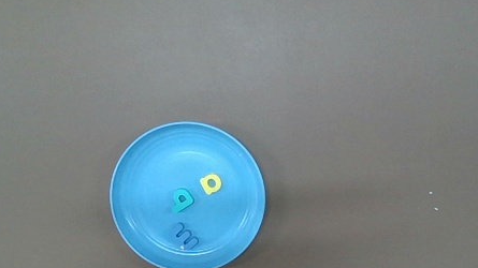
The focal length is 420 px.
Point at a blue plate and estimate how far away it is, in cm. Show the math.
Position in the image: (188, 191)
Opposite edges: (111, 197), (264, 197)
Size in the image = 264 − 111 = 153 px
Physical size ≈ 19.5 cm
Depth = focal length × physical size / size in the image = 420 × 19.5 / 153 = 53.5 cm
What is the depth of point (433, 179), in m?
0.549
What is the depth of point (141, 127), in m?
0.537
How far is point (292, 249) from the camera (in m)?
0.565
